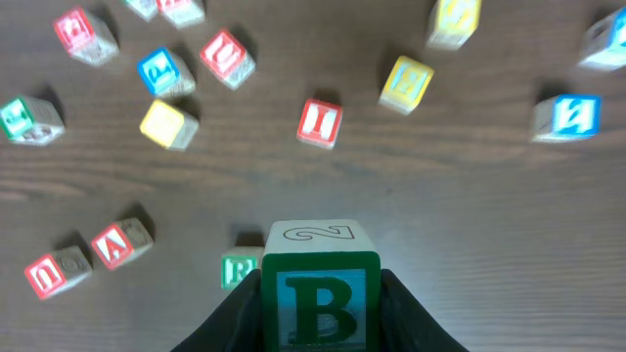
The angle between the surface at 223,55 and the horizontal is 1°.
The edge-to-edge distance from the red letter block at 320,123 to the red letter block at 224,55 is 61 mm.
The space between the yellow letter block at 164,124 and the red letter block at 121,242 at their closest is 74 mm.
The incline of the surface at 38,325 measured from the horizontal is 0°.
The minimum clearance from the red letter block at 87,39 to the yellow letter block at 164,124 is 77 mm.
